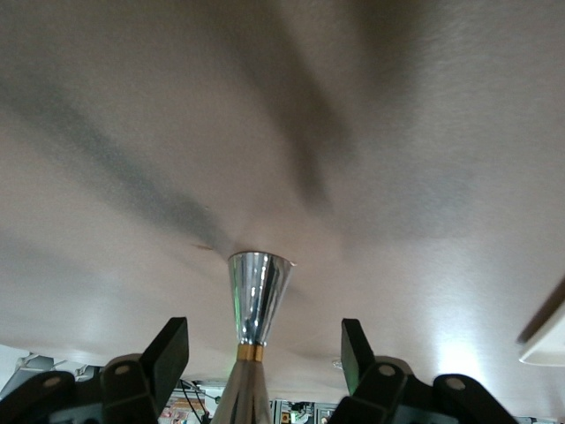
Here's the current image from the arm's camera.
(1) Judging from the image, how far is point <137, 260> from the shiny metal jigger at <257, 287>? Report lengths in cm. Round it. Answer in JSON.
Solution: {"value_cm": 9}
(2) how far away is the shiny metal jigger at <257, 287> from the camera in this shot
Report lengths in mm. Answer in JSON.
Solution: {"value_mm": 200}
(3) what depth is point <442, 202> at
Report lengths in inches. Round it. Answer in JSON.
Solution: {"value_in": 6}
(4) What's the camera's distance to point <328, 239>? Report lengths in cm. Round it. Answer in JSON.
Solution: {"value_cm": 18}
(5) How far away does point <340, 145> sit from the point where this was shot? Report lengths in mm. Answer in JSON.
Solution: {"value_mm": 120}
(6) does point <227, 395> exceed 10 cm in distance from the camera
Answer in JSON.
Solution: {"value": true}
